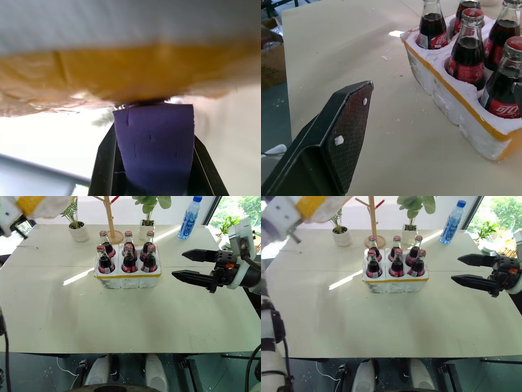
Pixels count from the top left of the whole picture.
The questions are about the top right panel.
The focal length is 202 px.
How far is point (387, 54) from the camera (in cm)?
50.6
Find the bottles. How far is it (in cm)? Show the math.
Position in the image: (467, 51)
Opposite edges: (463, 10), (464, 81)
Size in pixels = √((464 − 463)² + (81 − 10)²) = 71 px
Real size ≈ 9.6 cm
Depth = focal length × real size ÷ size in pixels = 202 × 9.6 ÷ 71 = 27.3 cm
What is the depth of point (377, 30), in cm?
58.9
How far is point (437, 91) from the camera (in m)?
0.328
